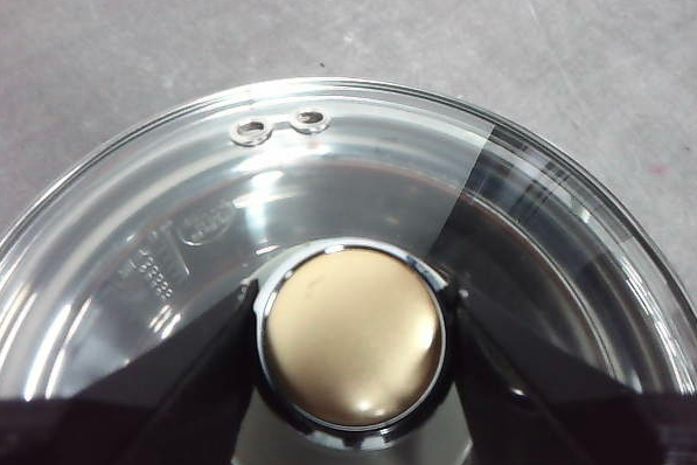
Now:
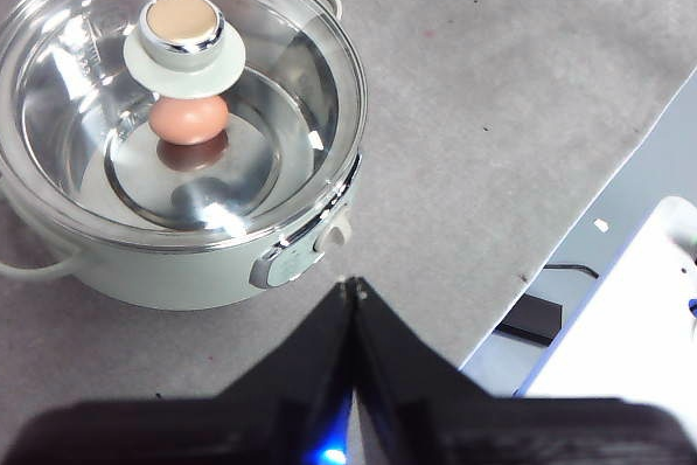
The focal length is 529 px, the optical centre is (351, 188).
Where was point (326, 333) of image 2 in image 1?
on the gripper
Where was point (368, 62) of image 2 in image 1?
hidden
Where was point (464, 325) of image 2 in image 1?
out of view
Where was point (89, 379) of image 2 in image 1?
out of view
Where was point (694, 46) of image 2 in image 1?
out of view
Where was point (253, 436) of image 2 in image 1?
on the gripper
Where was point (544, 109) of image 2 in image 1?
out of view
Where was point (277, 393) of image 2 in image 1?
on the gripper
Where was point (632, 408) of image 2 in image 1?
on the gripper
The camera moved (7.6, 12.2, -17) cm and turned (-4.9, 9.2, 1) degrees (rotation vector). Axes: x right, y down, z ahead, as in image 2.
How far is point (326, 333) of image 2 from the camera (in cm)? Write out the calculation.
In image 1: it moves with the camera, so can't triangulate
Depth: about 9.9 cm
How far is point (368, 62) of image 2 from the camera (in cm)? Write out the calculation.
In image 1: hidden, so can't triangulate
Depth: about 56.8 cm
